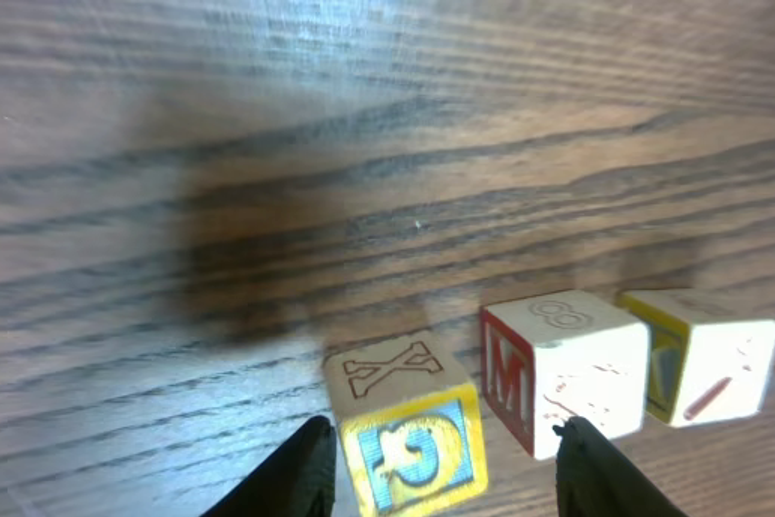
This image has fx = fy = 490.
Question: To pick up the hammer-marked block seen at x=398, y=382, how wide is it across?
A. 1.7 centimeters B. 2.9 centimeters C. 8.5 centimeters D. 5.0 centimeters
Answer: B. 2.9 centimeters

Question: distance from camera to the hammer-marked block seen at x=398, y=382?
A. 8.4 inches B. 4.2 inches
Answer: B. 4.2 inches

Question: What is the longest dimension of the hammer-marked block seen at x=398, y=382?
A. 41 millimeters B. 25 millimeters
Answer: A. 41 millimeters

